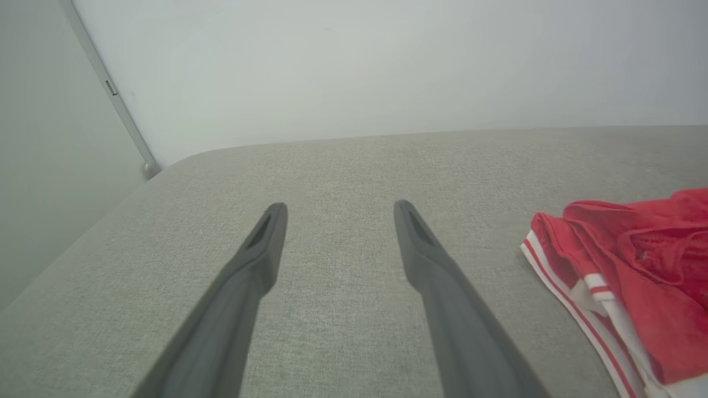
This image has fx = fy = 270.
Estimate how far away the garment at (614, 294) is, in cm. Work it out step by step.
Real size: about 11.0 cm
Edge pixels: (614, 204), (614, 380)
Size in the image = 380 - 204 = 176 px
Depth = focal length * real size / size in the image = 270 * 11.0 / 176 = 16.9 cm
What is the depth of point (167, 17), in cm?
56.5
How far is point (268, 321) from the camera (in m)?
0.20
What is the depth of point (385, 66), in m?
0.58
